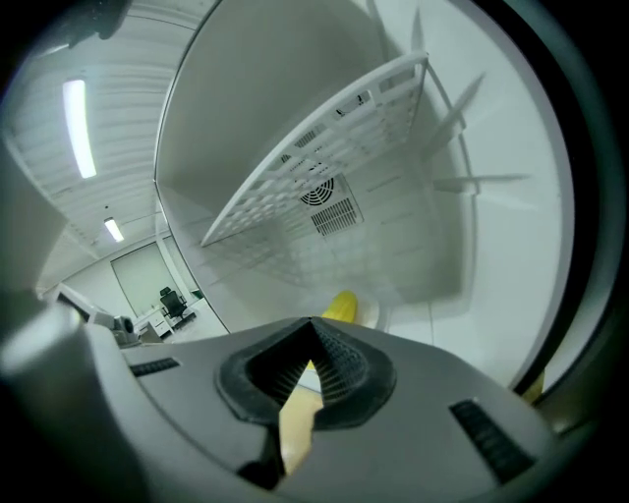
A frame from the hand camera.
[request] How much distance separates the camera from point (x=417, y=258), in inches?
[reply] Depth: 8.9 inches.
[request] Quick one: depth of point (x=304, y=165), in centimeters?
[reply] It's 14.2 centimeters away.
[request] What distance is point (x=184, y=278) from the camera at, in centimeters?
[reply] The depth is 308.7 centimeters.
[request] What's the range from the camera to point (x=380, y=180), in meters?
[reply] The camera is 0.213 meters from point (x=380, y=180).
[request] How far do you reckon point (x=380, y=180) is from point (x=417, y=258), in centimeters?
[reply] 14.6 centimeters or so.
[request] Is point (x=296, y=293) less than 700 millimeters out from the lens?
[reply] yes
